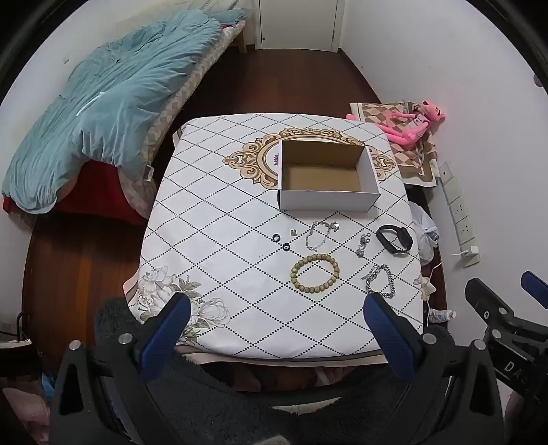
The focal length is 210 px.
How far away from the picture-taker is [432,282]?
732 millimetres

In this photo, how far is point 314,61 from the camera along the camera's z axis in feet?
5.11

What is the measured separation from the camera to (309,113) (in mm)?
1181

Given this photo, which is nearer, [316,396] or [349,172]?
[316,396]

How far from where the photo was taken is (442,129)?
619 mm

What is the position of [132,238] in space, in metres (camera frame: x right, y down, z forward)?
(-0.690, 0.025, 0.837)

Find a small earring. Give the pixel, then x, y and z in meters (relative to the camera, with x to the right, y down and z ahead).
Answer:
[293,232], at (0.031, 0.000, 0.382)

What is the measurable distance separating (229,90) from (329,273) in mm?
1560

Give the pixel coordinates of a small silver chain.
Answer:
(362, 244)

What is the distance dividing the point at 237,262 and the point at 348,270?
0.644 feet

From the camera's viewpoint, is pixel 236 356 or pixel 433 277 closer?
pixel 236 356

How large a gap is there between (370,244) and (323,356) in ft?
0.72

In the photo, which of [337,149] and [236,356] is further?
[337,149]

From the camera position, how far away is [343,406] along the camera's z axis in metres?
0.26

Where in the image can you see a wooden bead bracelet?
(315,272)

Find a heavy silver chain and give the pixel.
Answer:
[381,281]

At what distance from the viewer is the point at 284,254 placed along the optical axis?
0.37 meters

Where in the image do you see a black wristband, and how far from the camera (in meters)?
(394,238), 0.376 meters

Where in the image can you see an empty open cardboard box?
[327, 174]

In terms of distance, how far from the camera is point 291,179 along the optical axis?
0.42m

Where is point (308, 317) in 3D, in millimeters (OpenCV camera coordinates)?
(52, 140, 326)

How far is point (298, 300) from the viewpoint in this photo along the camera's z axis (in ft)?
1.10

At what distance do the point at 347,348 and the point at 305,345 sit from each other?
73 millimetres
